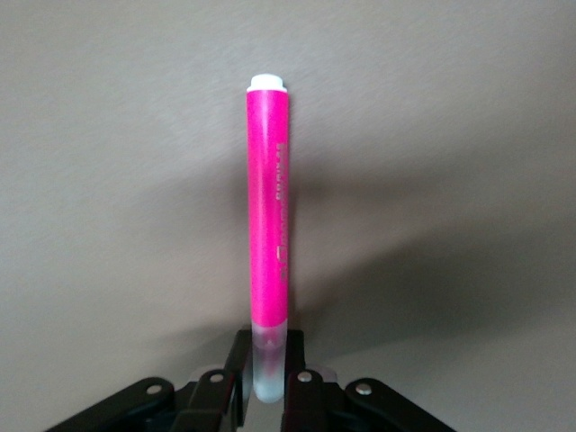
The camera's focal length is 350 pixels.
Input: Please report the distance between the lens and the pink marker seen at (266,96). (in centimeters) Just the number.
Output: 12
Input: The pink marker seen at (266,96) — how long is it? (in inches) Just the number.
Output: 5
